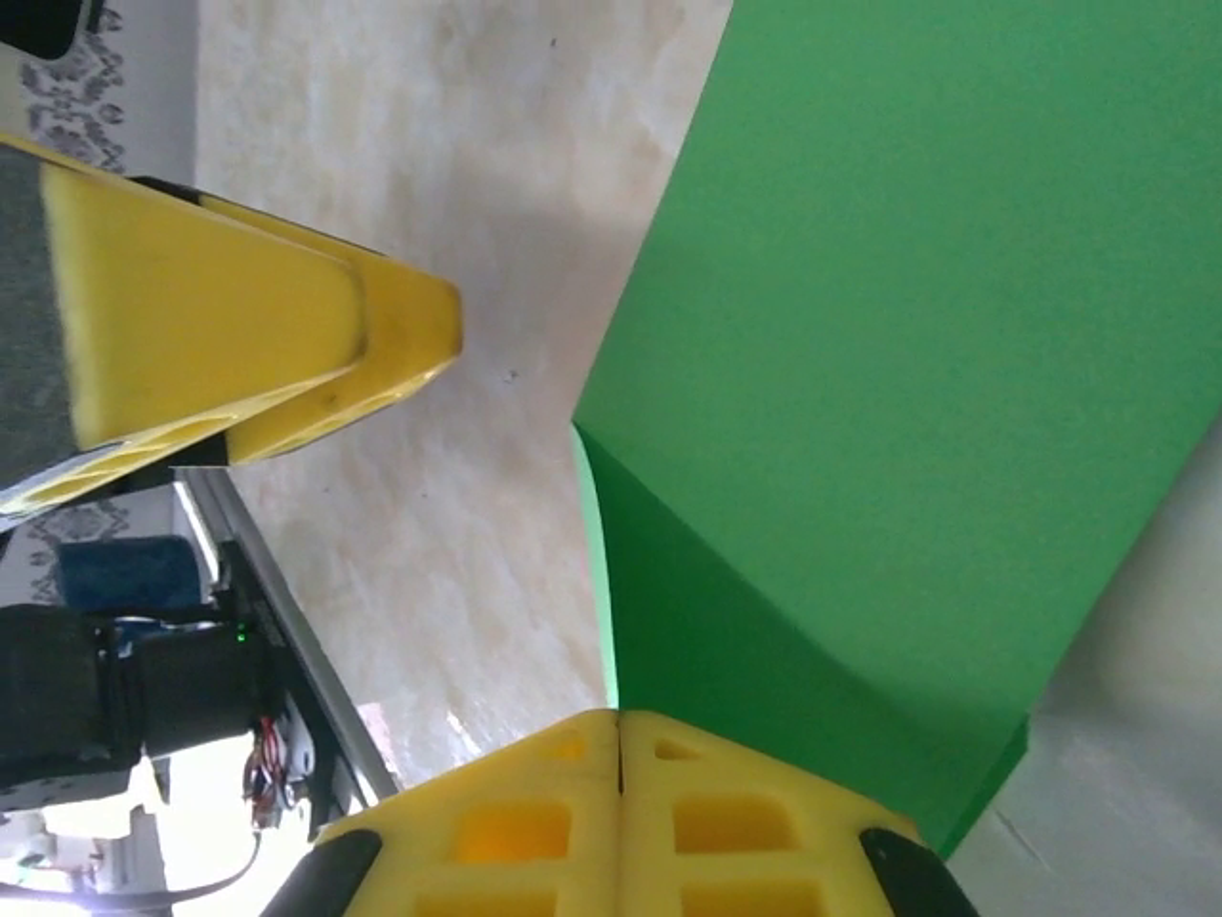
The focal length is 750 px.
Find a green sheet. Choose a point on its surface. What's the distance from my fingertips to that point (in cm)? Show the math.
Where the fingertips would meet: pixel (616, 750), depth ≈ 9.3 cm
Green sheet: pixel (905, 381), depth ≈ 10.3 cm
Forward = object depth − fingertip depth = 10.3 − 9.3 = 1.0 cm
Right of the fingertips ≈ 4.0 cm
Down from the fingertips ≈ -4.7 cm
Straight-line distance = √(forward² + right² + down²) = √(1.0² + 4.0² + (-4.7)²) = 6.3 cm
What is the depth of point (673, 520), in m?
0.13
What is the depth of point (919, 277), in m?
0.10
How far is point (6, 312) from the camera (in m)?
0.09
